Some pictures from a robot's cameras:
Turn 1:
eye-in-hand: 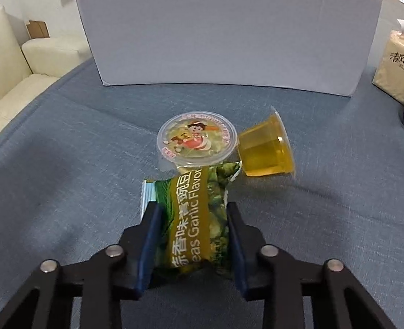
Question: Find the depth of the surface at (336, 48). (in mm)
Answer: About 160 millimeters

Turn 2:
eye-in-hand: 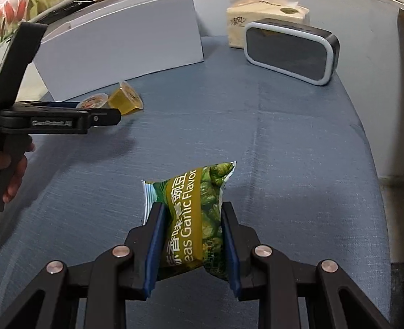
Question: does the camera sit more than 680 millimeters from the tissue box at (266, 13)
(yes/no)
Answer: No

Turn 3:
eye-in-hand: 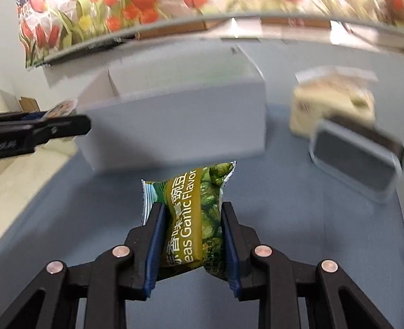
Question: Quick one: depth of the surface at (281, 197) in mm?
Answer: About 264 millimeters

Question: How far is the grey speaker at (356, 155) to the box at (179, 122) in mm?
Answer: About 236 millimeters

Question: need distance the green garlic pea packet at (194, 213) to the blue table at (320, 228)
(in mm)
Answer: About 189 millimeters

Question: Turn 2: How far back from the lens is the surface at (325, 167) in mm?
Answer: About 178 millimeters

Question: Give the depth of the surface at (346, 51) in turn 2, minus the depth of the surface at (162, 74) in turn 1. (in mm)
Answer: 227 millimeters

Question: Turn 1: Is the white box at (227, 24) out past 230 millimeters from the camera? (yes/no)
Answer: No

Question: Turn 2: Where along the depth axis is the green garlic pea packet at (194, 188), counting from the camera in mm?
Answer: About 109 millimeters

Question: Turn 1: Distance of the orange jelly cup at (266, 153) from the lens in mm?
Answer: About 125 millimeters

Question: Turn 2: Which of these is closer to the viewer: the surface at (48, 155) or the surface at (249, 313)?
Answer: The surface at (249, 313)

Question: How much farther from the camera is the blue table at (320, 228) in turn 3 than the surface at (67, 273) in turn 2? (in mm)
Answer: 160 millimeters

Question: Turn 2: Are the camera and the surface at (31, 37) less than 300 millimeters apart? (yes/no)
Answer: Yes

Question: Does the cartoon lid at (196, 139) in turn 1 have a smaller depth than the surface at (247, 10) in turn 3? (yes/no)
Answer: Yes

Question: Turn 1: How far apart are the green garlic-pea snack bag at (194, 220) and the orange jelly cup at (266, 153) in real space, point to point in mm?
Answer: About 58 millimeters

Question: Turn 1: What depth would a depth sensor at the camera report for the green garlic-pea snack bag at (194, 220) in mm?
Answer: About 99 millimeters

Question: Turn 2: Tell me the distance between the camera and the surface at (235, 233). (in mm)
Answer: About 88 millimeters

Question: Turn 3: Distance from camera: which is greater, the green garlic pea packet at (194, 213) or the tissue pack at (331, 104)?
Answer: The tissue pack

